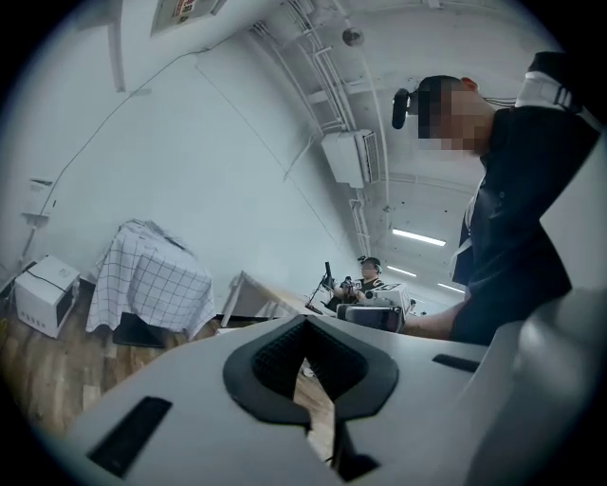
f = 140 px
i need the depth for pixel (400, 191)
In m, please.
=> 2.77 m
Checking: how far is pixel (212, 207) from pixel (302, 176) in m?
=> 1.39 m
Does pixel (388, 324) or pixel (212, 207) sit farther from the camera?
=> pixel (212, 207)
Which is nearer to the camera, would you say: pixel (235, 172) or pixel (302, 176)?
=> pixel (235, 172)
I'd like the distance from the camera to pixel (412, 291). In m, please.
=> 5.29 m
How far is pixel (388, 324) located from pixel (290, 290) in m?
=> 2.63 m
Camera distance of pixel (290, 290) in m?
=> 2.71 m
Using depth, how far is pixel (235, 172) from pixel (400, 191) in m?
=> 3.30 m
